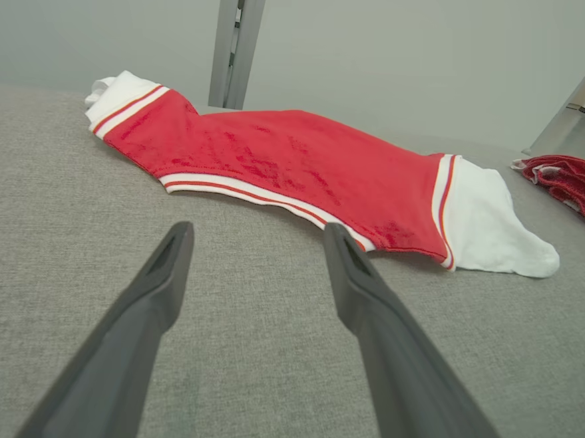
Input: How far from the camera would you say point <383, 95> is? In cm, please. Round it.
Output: Approximately 80 centimeters.
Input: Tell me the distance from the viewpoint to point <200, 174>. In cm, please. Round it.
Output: 23 centimeters or so.
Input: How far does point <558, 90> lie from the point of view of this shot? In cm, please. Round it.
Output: It's 98 centimeters away.
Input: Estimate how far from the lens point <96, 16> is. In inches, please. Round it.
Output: Approximately 20 inches.
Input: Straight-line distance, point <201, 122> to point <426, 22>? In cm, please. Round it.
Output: They're about 67 centimeters apart.
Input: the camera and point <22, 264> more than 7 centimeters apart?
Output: yes
